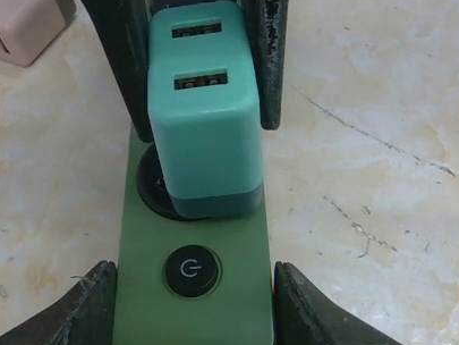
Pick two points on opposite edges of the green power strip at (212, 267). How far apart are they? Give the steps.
Physical size ≈ 4.3 cm
Edge pixels: (119, 267), (270, 267)
Size in pixels = 270 - 119 = 151 px
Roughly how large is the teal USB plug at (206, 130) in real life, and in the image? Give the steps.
Physical size ≈ 5.6 cm
Edge pixels: (191, 5), (217, 215)
Size in pixels = √((217 - 191)² + (215 - 5)²) = 212 px
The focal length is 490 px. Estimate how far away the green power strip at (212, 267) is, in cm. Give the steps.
Depth = focal length · physical size / size in pixels = 490 · 4.3 / 151 = 14.0 cm
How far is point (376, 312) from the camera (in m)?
0.160
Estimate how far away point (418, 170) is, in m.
0.185
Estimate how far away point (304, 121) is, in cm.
20.4
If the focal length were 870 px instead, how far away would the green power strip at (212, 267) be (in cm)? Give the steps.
Depth = focal length · physical size / size in pixels = 870 · 4.3 / 151 = 24.8 cm
